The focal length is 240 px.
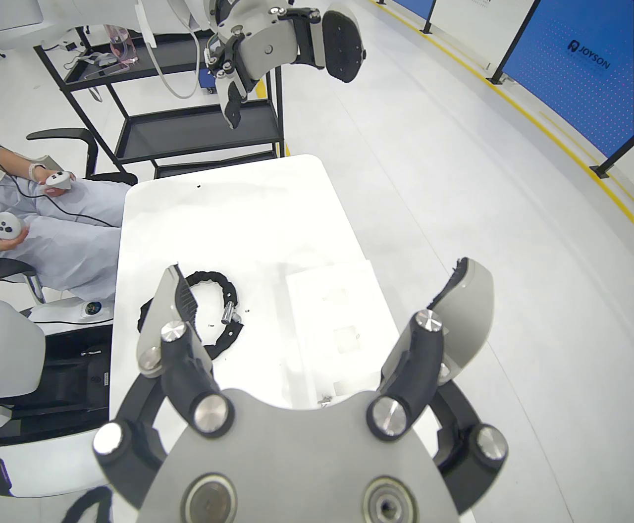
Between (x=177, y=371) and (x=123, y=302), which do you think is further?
(x=123, y=302)

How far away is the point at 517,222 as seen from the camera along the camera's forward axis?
1474 millimetres

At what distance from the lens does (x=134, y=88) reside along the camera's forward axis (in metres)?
2.214

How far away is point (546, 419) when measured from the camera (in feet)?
3.025

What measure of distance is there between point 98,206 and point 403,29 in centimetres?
463.3

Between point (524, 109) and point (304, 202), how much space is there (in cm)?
311.6

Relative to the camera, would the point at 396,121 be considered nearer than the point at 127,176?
No

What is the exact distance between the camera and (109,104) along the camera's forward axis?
207.9 centimetres

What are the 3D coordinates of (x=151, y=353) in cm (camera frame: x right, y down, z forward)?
(-5.2, 3.4, 8.0)

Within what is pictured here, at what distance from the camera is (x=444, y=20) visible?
2938 millimetres

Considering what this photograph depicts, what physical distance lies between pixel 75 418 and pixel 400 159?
214.3 cm

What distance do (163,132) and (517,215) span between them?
2190mm

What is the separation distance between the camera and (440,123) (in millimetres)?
2013

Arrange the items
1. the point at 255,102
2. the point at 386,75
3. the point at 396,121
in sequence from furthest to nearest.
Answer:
the point at 386,75 > the point at 396,121 > the point at 255,102

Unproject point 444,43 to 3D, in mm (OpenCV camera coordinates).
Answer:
(1967, -2971, 3046)

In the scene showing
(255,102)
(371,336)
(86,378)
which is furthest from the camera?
(255,102)

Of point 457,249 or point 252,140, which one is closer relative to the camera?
point 252,140

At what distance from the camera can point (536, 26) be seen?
6.479 ft

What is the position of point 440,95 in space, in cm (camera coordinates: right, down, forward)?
(136.8, -160.7, 226.4)

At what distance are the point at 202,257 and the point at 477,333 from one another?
0.601m

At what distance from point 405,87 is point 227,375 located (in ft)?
9.591

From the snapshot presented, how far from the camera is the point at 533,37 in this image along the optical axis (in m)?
2.042

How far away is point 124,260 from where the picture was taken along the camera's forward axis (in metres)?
0.578
